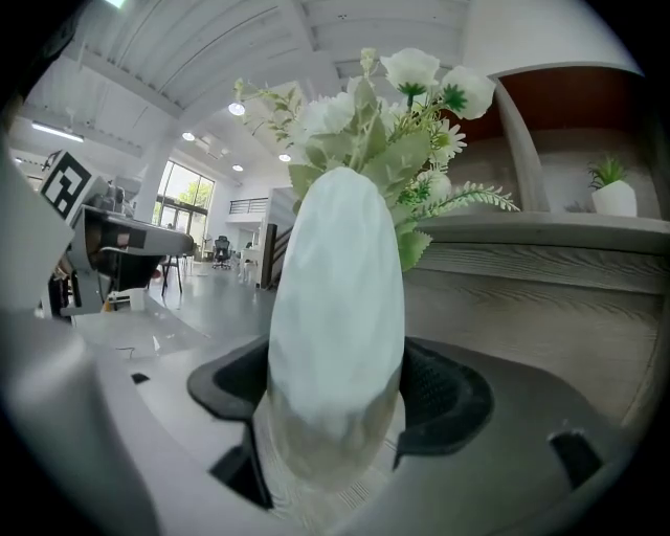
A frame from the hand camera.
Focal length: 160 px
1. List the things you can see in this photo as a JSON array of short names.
["white vase", "white flowers", "green leaves", "black gripper fingers", "small potted plant", "wooden shelf", "black and white square marker", "office chair", "window", "ceiling lights"]
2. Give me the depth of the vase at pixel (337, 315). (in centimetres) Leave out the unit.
5.5
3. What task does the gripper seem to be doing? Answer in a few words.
Grasping a vase of flowers
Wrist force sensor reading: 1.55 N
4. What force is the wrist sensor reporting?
1.55 N
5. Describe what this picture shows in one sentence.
A gripper with black fingers is around a white vase of white flowers and green leaves, next to a wooden shelf unit in a bright, open room.
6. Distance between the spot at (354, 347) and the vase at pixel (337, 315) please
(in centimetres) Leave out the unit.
1.3
